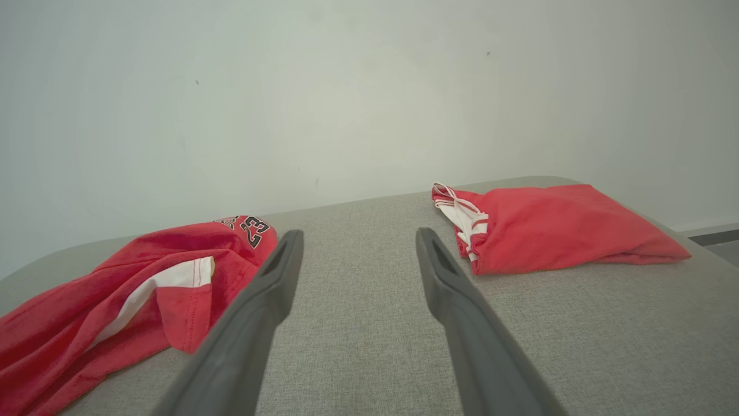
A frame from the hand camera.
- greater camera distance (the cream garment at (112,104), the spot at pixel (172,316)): Not visible
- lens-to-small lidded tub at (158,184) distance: Not visible
